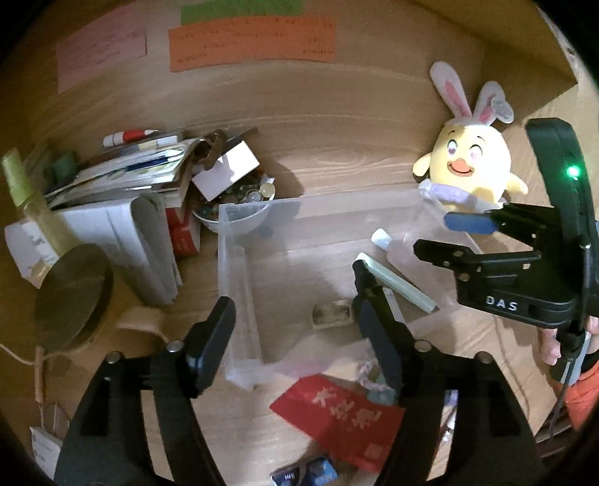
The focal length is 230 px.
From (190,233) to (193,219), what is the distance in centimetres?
2.1

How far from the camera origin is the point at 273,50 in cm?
20.5

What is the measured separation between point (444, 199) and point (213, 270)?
0.340m

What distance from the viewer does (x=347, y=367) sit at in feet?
0.607

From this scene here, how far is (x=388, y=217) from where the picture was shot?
0.286 m

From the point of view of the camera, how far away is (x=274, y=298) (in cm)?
23.6

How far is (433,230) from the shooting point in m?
0.264

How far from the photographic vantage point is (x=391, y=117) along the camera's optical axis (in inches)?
12.27

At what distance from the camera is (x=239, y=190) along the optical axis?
26.4cm

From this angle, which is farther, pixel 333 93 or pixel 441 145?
pixel 441 145

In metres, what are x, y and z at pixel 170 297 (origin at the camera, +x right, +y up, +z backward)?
(-0.139, -0.059, -0.216)

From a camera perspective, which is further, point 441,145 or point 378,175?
point 378,175

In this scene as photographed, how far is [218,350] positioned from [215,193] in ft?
0.632

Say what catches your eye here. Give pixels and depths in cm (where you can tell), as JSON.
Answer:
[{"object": "white cap", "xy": [382, 239], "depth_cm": 27.8}, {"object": "clear plastic bin", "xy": [240, 262]}, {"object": "red envelope", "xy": [337, 411], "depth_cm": 14.0}, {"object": "yellow bunny-eared plush", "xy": [468, 168], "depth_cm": 26.8}, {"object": "round brass disc", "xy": [71, 292]}, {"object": "small glass jar", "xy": [333, 316]}]

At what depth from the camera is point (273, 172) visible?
0.329m

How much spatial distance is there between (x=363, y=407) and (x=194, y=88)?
0.371 meters

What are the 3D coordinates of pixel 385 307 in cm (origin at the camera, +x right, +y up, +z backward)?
(3.9, -3.0, -9.7)

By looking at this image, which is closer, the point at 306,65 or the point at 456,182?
the point at 306,65
